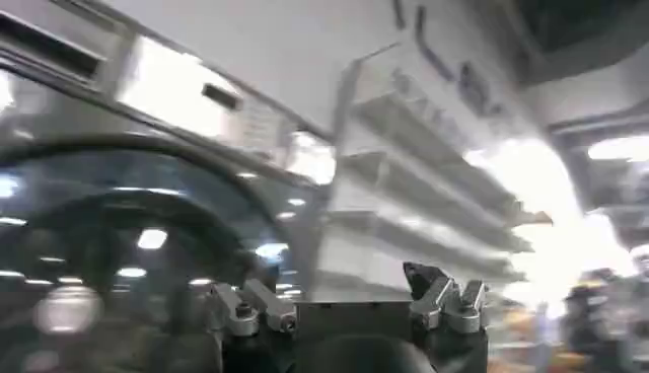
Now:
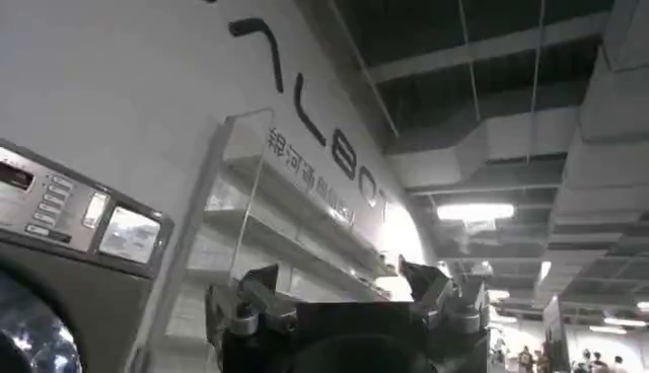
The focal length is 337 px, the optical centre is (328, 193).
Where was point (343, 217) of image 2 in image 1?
[478, 160]
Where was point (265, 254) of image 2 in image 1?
[402, 198]
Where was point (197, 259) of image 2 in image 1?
[342, 202]
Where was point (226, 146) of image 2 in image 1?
[356, 90]
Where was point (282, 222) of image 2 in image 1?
[414, 167]
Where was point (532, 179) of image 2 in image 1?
out of view
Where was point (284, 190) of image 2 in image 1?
[416, 131]
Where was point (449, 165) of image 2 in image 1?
[610, 90]
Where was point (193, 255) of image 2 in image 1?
[338, 198]
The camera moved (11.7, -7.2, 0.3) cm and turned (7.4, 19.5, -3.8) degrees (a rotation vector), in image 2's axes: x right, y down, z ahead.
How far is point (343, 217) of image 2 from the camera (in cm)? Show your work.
Match in image 1: (478, 160)
Lens distortion: small
Without the rotation = (478, 160) rotated by (-7.4, -19.5, 3.8) degrees = (354, 210)
Parallax in x = 354 − 343 = 11 px
Pixels from centre = 354 − 328 = 26 px
Depth = (focal length × move right − pixels from centre × move ahead) / parallax = (337 × 11.7 − 26 × 0.3) / 11 = (3942.9 − 7.8) / 11 = 3935.1 / 11 = 357.7 cm
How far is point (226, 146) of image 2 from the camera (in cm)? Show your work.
Match in image 1: (356, 90)
Lens distortion: small
Without the rotation = (356, 90) rotated by (-7.4, -19.5, 3.8) degrees = (246, 133)
Parallax in x = 246 − 226 = 20 px
Pixels from centre = 246 − 328 = -82 px
Depth = (focal length × move right − pixels from centre × move ahead) / parallax = (337 × 11.7 − (-82) × 0.3) / 20 = (3942.9 − (-24.6)) / 20 = 3967.5 / 20 = 198.4 cm
